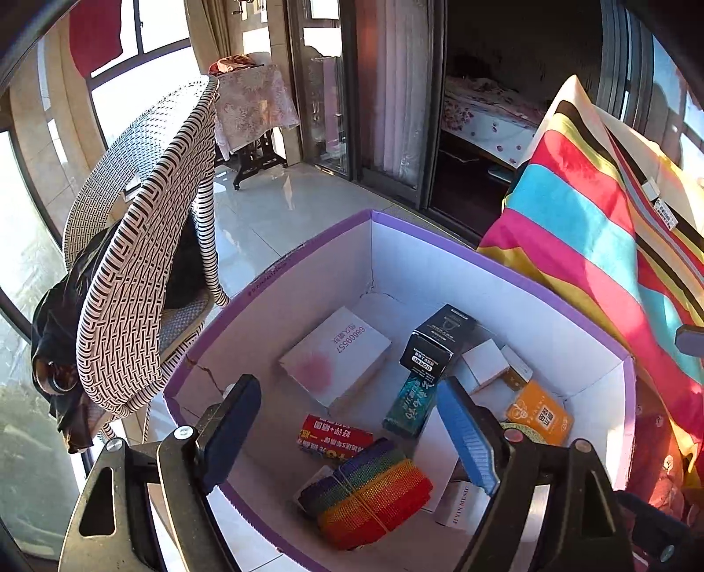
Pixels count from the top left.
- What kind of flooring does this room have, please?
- Shiny, light-coloured tiles
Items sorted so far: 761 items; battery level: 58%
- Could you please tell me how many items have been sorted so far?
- 761 items
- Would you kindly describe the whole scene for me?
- A white box with purple edges holds several small cartons and a rolled rainbow-coloured material, with two dark gripper fingers reaching over it. To the left is a black and white woven chair with dark clothing on it, and to the right hangs a brightly striped cloth. Behind them are a shiny tiled floor, a small covered table and a sliding door leading to a darker room.
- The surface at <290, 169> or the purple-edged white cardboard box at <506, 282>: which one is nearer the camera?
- It's the purple-edged white cardboard box at <506, 282>.
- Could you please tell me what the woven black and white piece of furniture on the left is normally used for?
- Sitting on
